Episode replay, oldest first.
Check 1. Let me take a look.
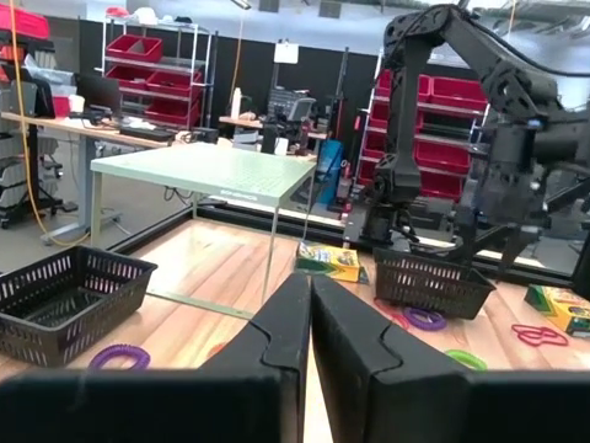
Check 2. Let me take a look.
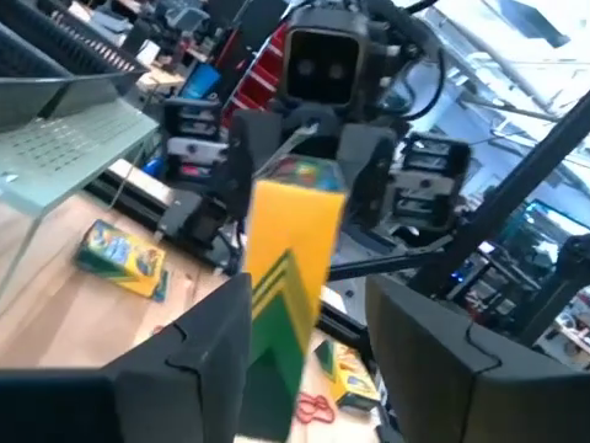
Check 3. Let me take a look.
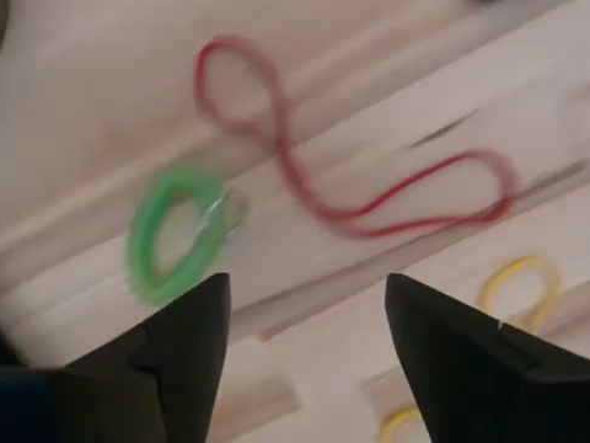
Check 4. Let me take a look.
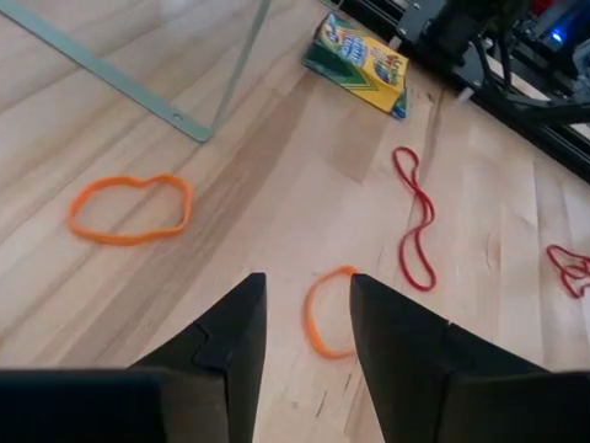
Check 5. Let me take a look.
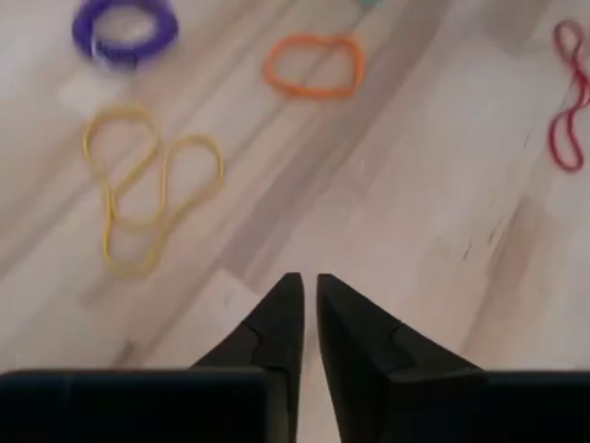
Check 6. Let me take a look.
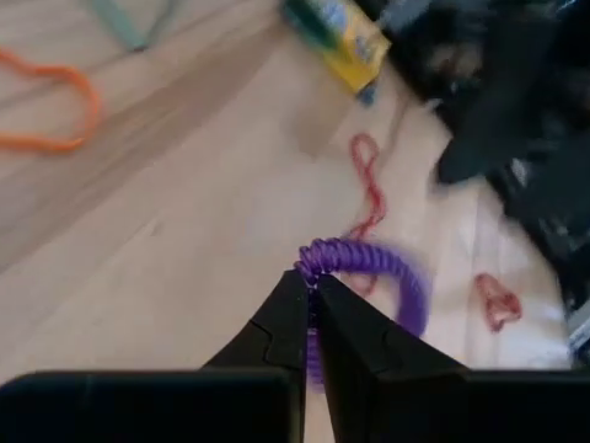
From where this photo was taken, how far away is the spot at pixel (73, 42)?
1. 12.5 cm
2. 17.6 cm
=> 2
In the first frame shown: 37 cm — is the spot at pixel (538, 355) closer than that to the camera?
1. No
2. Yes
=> 1
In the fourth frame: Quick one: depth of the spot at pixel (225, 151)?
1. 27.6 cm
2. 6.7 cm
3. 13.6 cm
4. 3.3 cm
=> 1
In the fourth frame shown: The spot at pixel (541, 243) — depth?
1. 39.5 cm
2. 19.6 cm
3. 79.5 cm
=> 1
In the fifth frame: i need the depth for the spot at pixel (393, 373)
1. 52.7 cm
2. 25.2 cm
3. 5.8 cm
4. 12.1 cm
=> 3
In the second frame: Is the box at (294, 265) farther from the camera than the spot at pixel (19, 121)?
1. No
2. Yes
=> 1
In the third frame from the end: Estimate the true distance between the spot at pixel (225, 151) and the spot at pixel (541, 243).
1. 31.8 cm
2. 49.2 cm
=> 1
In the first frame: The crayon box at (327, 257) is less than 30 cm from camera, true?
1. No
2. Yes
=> 1
